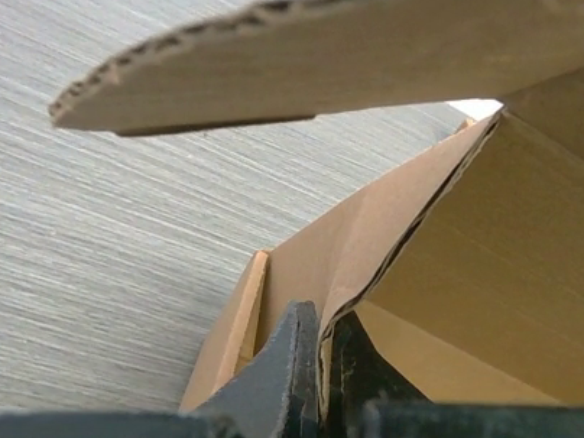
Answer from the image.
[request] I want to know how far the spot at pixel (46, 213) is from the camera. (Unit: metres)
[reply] 0.273
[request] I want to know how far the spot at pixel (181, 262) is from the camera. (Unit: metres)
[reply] 0.293
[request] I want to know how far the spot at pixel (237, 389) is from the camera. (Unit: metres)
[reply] 0.090
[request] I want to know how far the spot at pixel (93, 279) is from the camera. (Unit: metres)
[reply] 0.263
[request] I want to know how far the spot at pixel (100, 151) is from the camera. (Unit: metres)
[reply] 0.312
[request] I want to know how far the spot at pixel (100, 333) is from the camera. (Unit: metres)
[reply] 0.250
